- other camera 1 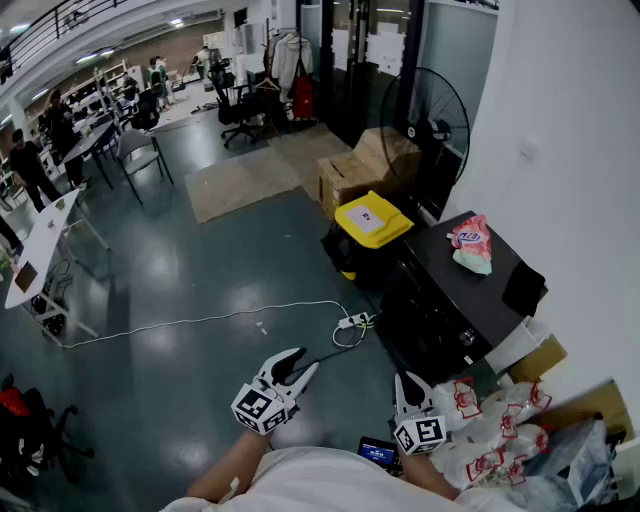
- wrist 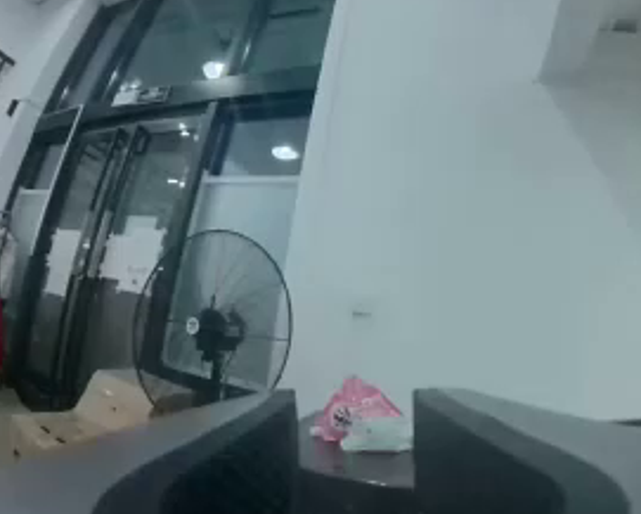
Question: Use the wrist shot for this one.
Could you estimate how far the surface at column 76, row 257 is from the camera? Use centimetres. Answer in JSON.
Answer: {"value_cm": 266}

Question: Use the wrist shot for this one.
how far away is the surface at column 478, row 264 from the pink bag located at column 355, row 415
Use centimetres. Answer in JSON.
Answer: {"value_cm": 92}

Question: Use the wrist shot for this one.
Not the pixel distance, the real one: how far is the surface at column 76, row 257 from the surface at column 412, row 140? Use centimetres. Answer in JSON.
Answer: {"value_cm": 269}

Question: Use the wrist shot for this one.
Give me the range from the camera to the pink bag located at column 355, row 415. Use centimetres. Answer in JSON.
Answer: {"value_cm": 84}

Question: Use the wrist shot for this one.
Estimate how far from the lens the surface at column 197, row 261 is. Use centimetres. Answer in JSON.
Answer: {"value_cm": 232}

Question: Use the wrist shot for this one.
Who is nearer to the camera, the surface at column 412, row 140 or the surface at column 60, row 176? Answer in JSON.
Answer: {"value": "surface at column 412, row 140"}

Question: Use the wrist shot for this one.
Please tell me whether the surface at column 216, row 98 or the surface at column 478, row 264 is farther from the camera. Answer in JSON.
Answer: {"value": "surface at column 216, row 98"}

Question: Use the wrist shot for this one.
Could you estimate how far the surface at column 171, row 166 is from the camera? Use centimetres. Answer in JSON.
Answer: {"value_cm": 261}

